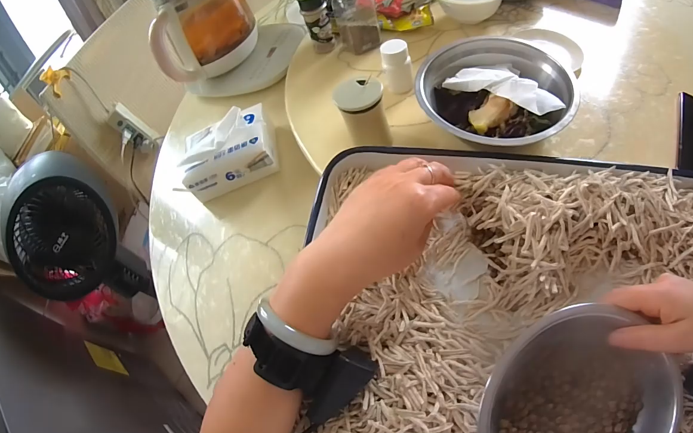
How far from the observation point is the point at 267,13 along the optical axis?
0.726 metres

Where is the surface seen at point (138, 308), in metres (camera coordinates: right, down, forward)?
(-0.721, 0.319, 1.079)

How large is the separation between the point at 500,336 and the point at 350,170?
8.58 inches

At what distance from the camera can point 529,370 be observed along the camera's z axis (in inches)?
9.94

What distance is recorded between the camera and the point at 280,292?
10.56 inches

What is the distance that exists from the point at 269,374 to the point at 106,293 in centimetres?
103.8

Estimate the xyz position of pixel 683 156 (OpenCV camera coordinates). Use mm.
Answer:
(383, -62, 283)

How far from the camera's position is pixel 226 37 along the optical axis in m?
0.550

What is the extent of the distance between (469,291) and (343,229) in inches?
5.21

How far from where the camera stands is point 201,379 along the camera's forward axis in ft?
1.228

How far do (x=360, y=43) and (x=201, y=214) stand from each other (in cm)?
33.5

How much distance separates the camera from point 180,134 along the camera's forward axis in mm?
605

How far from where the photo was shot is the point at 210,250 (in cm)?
45.5

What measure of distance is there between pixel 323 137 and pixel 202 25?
33.0 centimetres

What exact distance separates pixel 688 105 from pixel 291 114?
0.548 metres

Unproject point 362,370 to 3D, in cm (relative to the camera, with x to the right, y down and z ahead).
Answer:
(0.9, 11.8, 26.4)

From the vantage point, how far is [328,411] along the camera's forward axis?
274 millimetres

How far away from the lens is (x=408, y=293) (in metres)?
0.316
